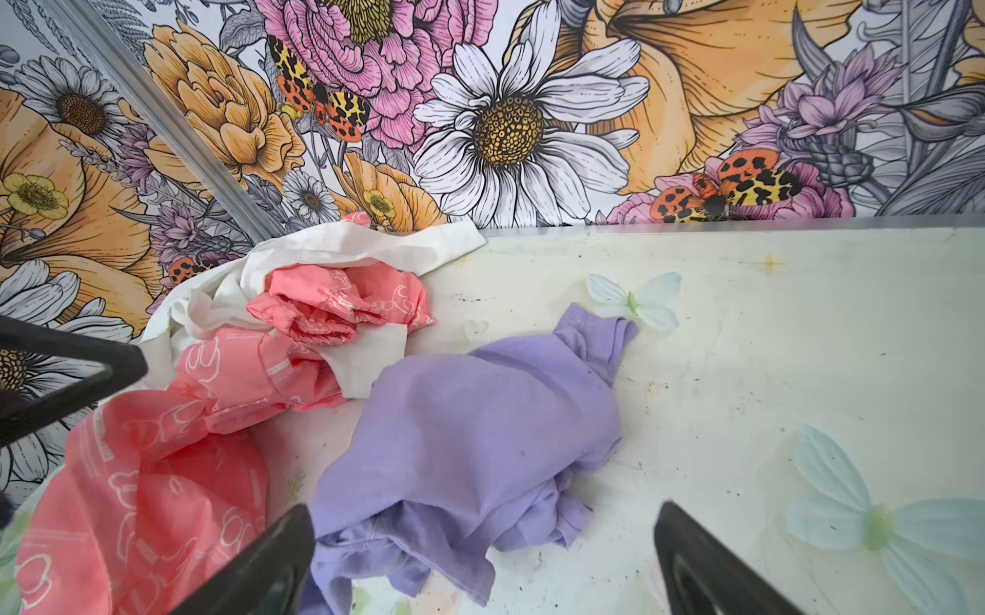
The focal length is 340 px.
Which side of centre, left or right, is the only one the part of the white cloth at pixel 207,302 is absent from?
Right.
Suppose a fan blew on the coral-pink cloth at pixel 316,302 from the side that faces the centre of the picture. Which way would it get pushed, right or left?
Left.
